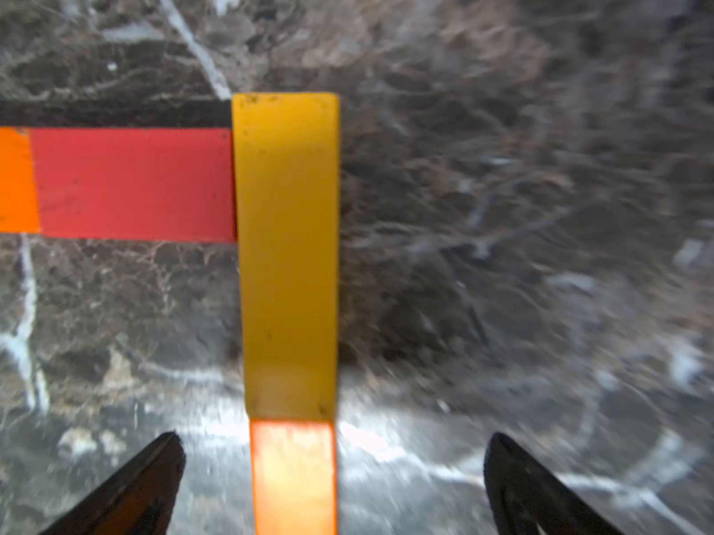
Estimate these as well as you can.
The depth of the surface at (101, 118) is 9 cm.
The depth of the surface at (374, 152) is 10 cm.
The distance from the camera to the yellow bar located at (289, 254) is 9 cm.
